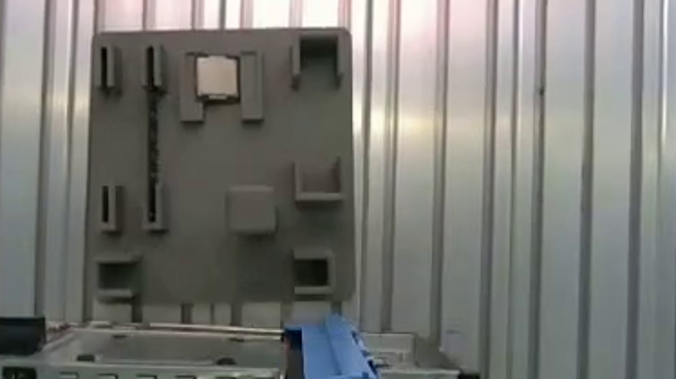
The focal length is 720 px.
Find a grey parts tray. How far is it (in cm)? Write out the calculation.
Position in the image: (219, 127)
Edge pixels: (220, 31), (220, 300)
Apparent span = 300 - 31 = 269 px
Real span ≈ 21.4 cm
Depth = focal length * real span / apparent span = 720 * 21.4 / 269 = 57.3 cm
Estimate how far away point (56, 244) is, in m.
0.578
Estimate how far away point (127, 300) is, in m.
0.567
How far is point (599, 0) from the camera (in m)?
0.583
